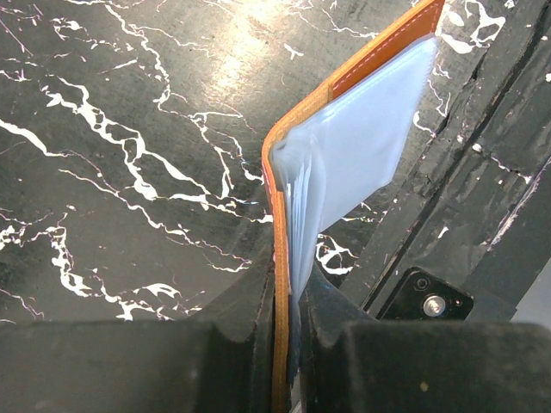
Q: Tell me which of the point at (313, 320) and the point at (264, 202) is more distant from the lens. Answer in a sentence.
A: The point at (264, 202) sits farther back.
Q: Tell me which of the point at (327, 184) and the point at (156, 128) is more distant from the lens. Answer in a sentence.
A: The point at (156, 128) sits farther back.
Q: Tell me which of the point at (432, 379) and the point at (474, 299) is more distant from the lens. Answer in a sentence.
A: The point at (474, 299) sits farther back.
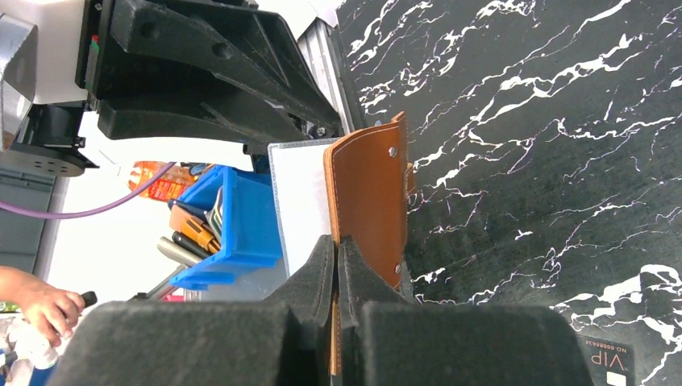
Q: Tell me which of the point at (309, 221) and the point at (638, 109) is more distant from the lens. Answer in a sentence.
A: The point at (638, 109) sits farther back.
Q: Tell me which of the point at (292, 130) and the point at (600, 85) is more distant from the lens. Answer in a sentence.
A: The point at (600, 85) sits farther back.
Q: Tell me which of the point at (585, 259) and the point at (405, 111) is more distant from the lens. Answer in a sentence.
A: The point at (405, 111) sits farther back.
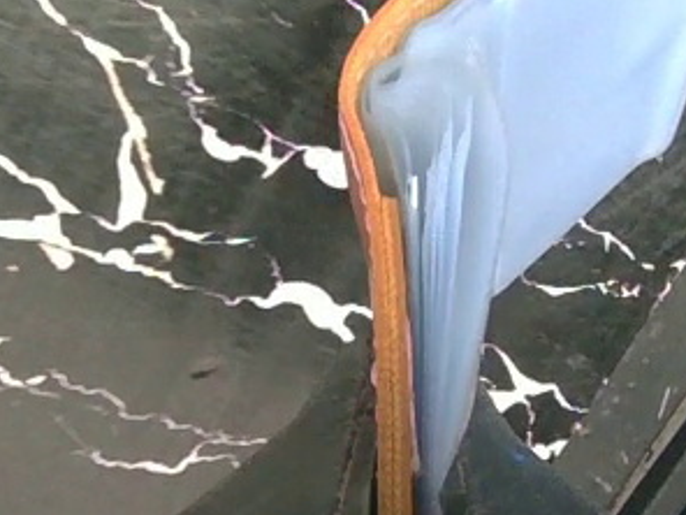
Q: Tell me which of the point at (26, 404) and the point at (638, 91) is more distant from the lens. Answer in a sentence.
A: The point at (26, 404) sits farther back.
Q: Tell me which of the point at (406, 325) and the point at (86, 251) is more distant from the lens. Answer in a sentence.
A: The point at (86, 251) sits farther back.
Q: Tell me which of the point at (469, 3) and the point at (77, 370) is more distant from the lens. Answer in a sentence.
A: The point at (77, 370) sits farther back.
